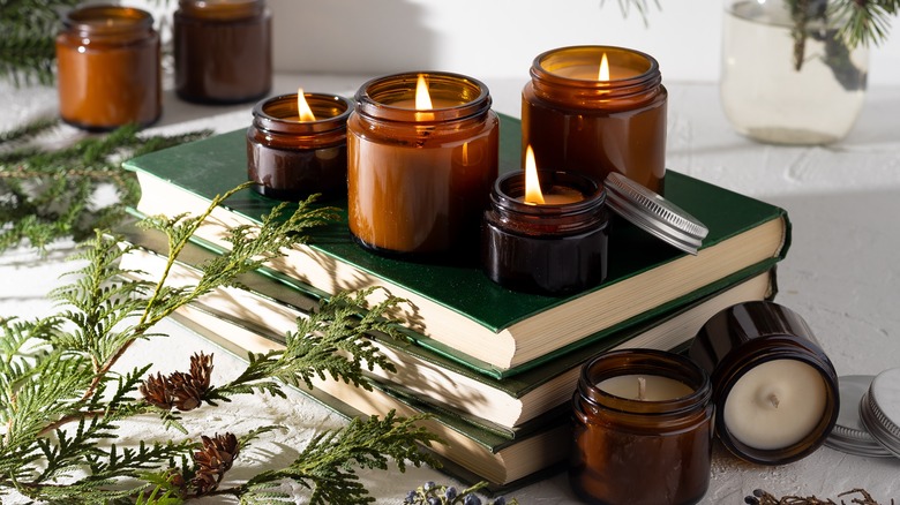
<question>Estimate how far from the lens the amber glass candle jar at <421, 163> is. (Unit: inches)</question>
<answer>Roughly 32.4 in</answer>
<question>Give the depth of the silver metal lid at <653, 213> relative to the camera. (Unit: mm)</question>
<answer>Roughly 832 mm</answer>
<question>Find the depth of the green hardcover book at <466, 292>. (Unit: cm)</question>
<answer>Roughly 81.0 cm</answer>
